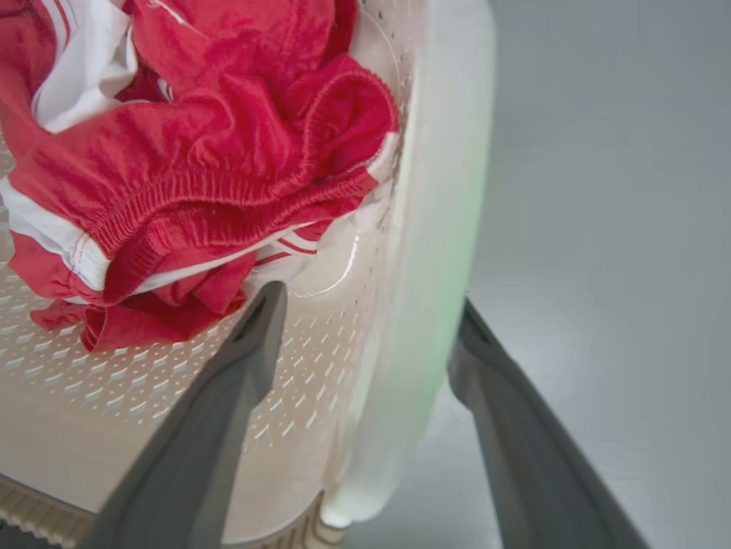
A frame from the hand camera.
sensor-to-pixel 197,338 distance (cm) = 22.7
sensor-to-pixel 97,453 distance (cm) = 15.2
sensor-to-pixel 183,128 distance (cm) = 17.3
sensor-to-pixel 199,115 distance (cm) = 17.3
